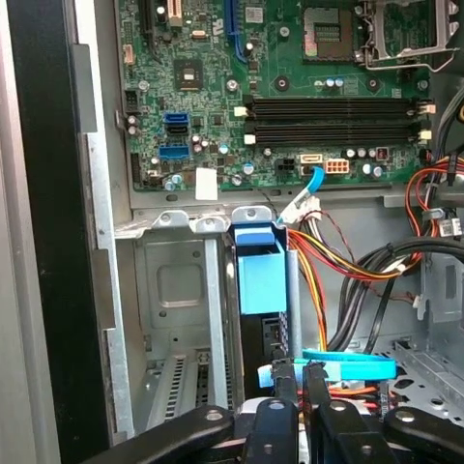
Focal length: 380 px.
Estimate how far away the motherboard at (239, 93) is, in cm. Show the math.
True span ≈ 24.3 cm
Edges: (124, 96), (427, 90)
Span in pixels = √((427 - 124)² + (96 - 90)²) = 303 px
Distance = focal length · true span / span in pixels = 380 · 24.3 / 303 = 30.5 cm
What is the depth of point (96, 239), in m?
0.149
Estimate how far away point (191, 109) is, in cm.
29.3
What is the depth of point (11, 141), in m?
0.294
